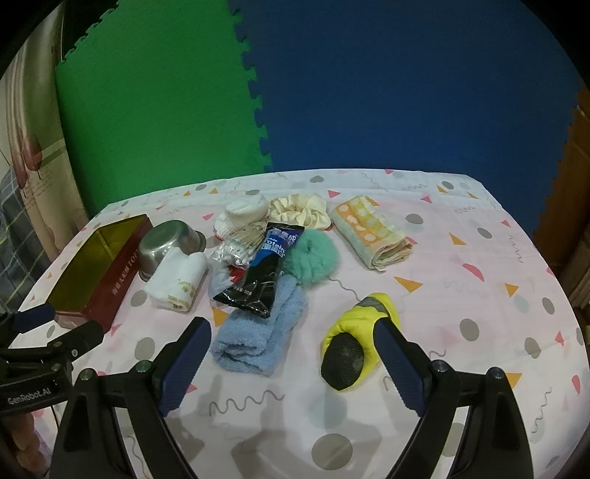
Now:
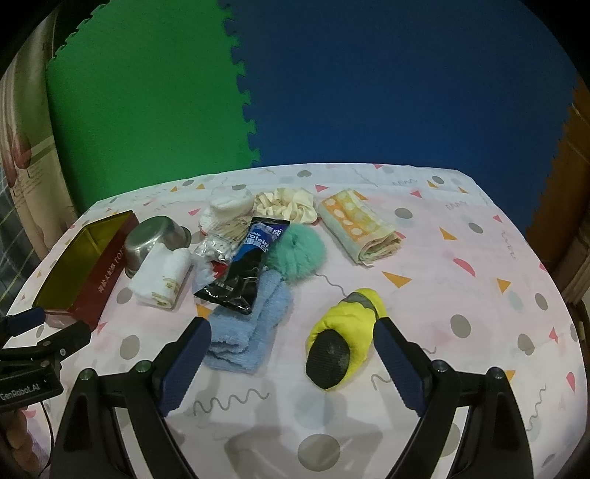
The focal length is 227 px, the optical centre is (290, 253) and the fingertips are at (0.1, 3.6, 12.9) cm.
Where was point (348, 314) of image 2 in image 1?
[362, 318]
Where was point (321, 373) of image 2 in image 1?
[335, 375]
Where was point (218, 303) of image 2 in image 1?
[237, 307]
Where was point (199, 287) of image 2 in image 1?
[216, 291]
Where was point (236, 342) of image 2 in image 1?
[254, 344]
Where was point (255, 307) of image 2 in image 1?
[272, 310]
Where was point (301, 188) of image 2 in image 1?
[314, 194]
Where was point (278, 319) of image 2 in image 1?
[294, 323]
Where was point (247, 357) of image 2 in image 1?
[264, 359]
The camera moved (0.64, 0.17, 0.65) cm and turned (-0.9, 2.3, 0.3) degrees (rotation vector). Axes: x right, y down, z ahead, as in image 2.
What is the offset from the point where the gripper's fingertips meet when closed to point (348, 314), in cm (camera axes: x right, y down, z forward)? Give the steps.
Same point in image 1: (362, 318)
Lens distortion: small
Without the rotation = (362, 318) rotated by (0.9, -2.3, -0.3) degrees = (352, 313)
Shift in x = 352 - 348 = 4 px, too small to triangulate
Estimated depth ≈ 17.5 cm
Right of the camera ≈ 4.7 cm
Down from the camera ≈ 5.0 cm
From the fingertips = (right, down, depth) - fingertips = (4.7, 5.0, 17.5) - (0.1, 3.6, 12.9) = (4.6, 1.4, 4.6) cm
Between the fingers? no
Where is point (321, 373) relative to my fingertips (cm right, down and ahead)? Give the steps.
Same point in image 1: (335, 375)
Lens distortion: too large to triangulate
Estimated depth ≈ 16.1 cm
Right of the camera ≈ 2.4 cm
Down from the camera ≈ 9.6 cm
From the fingertips = (right, down, depth) - fingertips = (2.4, 9.6, 16.1) - (0.1, 3.6, 12.9) = (2.3, 6.0, 3.2) cm
Between the fingers? no
